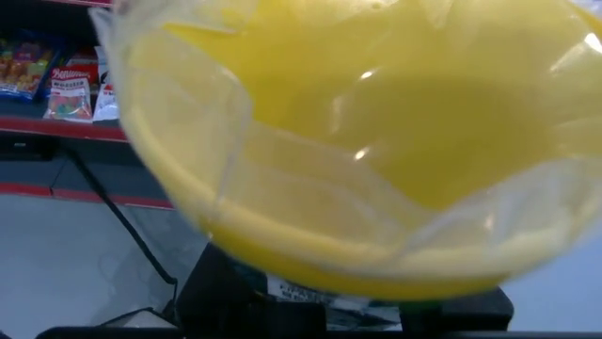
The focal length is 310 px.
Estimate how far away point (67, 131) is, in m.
0.83
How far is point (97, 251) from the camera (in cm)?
117.1
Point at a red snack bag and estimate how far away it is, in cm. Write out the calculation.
Pixel: (70, 104)
Endpoints: (52, 89), (90, 94)
Span in pixels = √((90 − 52)² + (94 − 89)²) = 38 px
True span ≈ 10.5 cm
Distance = focal length × true span ÷ span in pixels = 310 × 10.5 ÷ 38 = 85.7 cm
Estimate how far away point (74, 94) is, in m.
0.82
